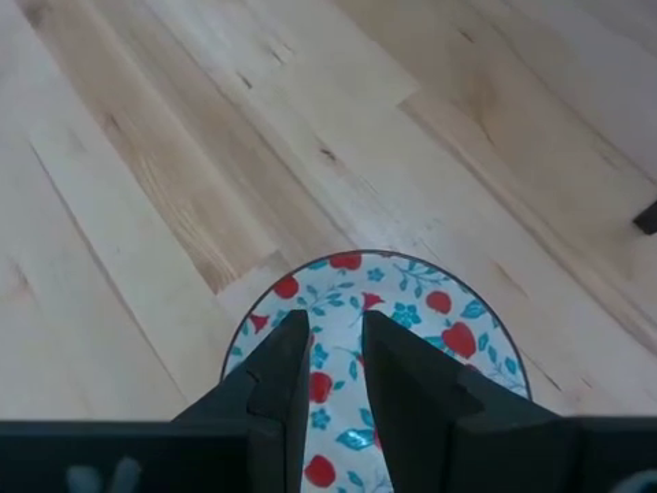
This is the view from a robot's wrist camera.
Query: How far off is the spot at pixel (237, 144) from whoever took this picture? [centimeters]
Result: 27.1 centimeters
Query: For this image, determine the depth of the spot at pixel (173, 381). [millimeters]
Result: 231 millimeters
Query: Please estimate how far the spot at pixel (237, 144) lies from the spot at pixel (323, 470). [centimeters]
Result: 18.7 centimeters
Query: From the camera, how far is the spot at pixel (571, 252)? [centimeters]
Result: 24.3 centimeters
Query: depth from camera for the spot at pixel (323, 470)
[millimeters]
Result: 199 millimeters
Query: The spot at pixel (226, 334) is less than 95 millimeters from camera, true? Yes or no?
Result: no
